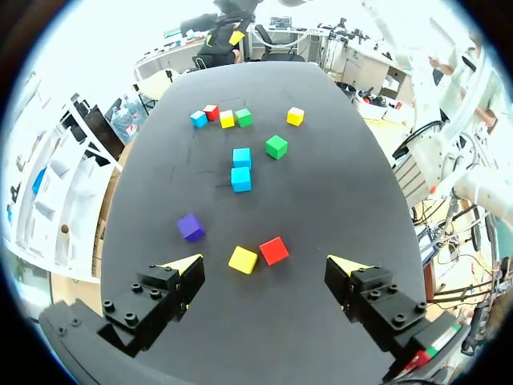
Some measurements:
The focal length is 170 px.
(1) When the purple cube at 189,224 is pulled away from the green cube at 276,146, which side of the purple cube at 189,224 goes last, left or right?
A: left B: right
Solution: B: right
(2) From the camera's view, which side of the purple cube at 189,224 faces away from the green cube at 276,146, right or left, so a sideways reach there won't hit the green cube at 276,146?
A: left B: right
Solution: A: left
